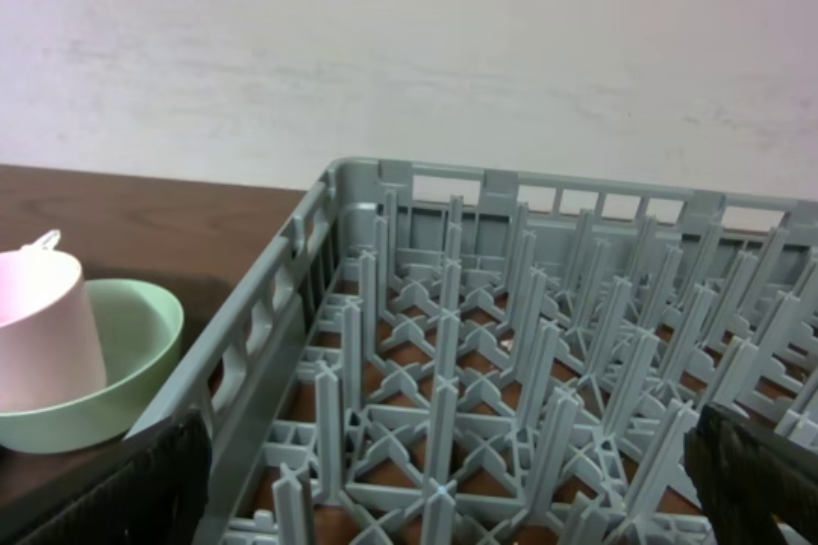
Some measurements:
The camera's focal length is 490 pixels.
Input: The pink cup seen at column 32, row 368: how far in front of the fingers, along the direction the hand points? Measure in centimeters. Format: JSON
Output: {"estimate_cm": 12.7}
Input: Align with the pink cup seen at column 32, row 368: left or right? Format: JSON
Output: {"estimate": "left"}
